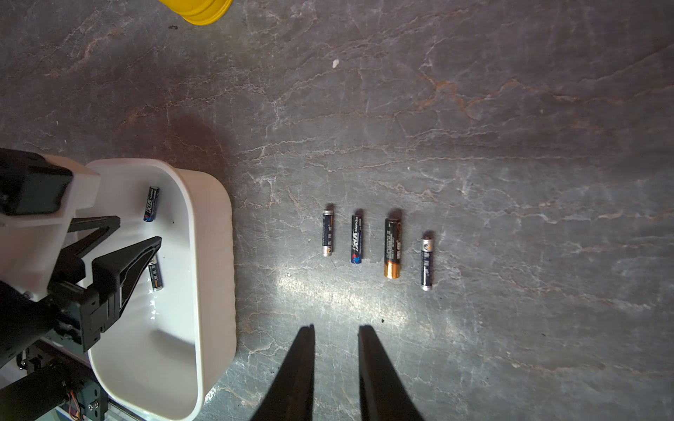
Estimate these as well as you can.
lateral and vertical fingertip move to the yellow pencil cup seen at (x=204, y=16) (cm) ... left: 13.4, up: 14.2
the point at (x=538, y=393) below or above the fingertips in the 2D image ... below
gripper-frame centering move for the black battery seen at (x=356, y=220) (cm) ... right: 2.1, down: 2.0
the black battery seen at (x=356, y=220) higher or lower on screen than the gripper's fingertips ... higher
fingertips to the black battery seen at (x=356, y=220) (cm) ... 13.0
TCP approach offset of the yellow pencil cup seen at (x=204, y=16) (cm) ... 23.5
